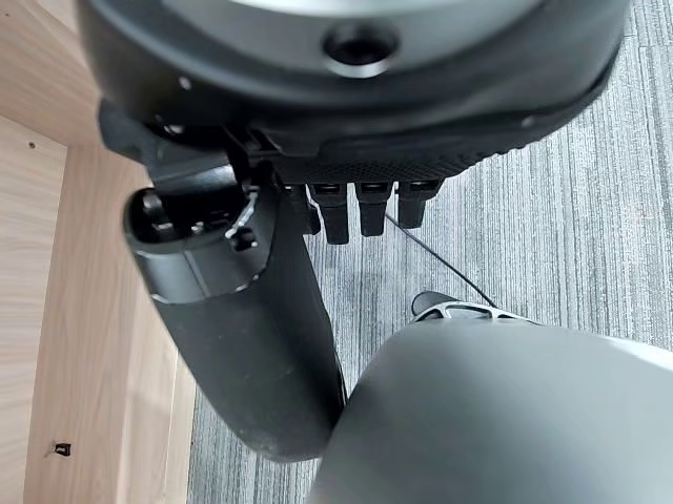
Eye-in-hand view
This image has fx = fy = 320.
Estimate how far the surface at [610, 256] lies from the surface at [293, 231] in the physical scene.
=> about 624 millimeters
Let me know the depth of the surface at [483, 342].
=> about 113 millimeters
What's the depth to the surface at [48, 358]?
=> about 619 millimeters
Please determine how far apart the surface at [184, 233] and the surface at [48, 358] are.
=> about 793 millimeters
